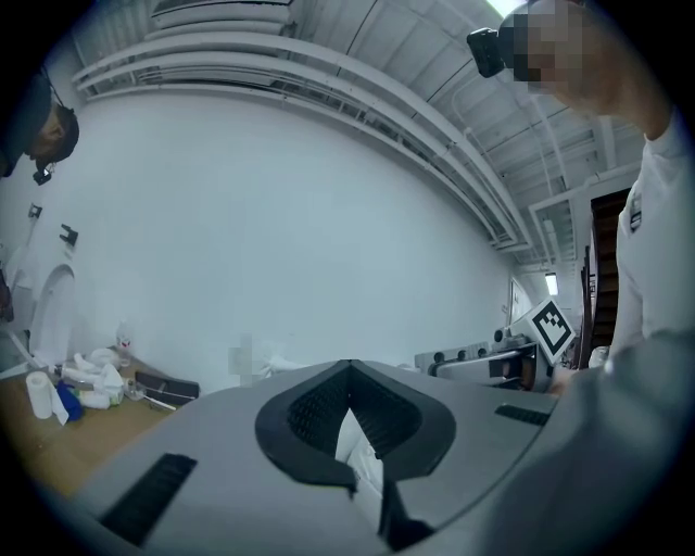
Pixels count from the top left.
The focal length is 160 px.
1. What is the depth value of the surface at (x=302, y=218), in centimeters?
85.4 centimeters.
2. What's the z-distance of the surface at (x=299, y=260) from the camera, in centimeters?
82.3 centimeters.
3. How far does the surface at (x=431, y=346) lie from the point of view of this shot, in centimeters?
112.6 centimeters.
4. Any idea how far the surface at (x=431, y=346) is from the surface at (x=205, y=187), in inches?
70.9 inches.
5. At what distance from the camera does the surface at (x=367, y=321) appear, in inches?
36.8 inches.
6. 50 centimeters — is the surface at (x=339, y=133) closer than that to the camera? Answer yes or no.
No.
